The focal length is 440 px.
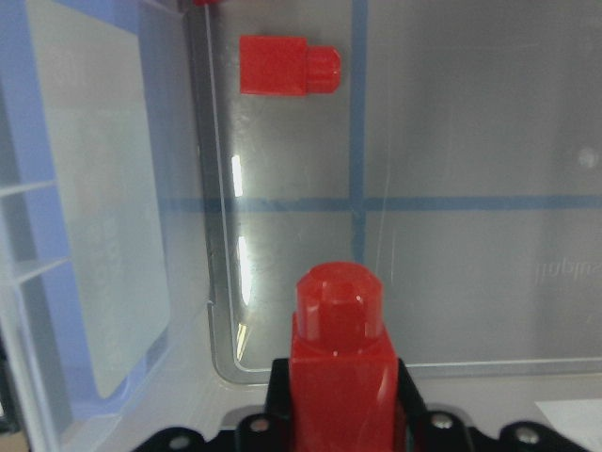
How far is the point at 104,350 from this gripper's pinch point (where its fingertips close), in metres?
0.096

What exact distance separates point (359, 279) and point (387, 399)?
38 millimetres

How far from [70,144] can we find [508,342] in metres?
0.313

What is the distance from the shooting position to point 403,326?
1.056ft

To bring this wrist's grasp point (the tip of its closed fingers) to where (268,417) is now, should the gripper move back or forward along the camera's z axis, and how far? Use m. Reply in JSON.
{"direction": "back", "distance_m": 0.044}

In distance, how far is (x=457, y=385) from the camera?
1.096 ft

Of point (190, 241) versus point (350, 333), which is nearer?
point (350, 333)

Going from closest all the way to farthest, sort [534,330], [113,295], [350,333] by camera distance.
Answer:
[350,333]
[113,295]
[534,330]

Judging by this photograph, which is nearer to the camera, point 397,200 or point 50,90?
point 50,90

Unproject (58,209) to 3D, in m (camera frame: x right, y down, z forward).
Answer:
(-0.085, -0.006, 0.151)

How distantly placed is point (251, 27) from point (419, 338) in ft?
0.799

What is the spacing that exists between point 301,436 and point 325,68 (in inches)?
7.55

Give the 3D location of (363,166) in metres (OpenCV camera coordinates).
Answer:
(0.040, -0.041, 0.291)

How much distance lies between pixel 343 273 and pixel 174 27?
19.4cm

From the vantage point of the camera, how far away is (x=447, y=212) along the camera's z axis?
0.984ft

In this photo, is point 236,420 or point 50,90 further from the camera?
point 236,420

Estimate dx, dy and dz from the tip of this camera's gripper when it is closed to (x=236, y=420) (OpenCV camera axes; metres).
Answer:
(-0.064, 0.092, 0.177)

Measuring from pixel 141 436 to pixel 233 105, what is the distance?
0.643ft

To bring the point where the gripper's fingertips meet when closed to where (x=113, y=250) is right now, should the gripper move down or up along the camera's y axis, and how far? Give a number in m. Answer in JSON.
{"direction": "up", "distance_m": 0.048}

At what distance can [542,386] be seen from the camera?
327 millimetres

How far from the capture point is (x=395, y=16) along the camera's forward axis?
0.875 feet

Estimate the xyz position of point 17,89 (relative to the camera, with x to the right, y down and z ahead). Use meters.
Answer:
(-0.088, -0.042, 0.134)

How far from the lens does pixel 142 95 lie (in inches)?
8.40

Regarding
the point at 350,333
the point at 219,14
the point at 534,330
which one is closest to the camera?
the point at 350,333

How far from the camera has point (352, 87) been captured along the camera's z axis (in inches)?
10.94

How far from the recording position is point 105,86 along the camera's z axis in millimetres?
181

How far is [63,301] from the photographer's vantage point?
15.5 cm
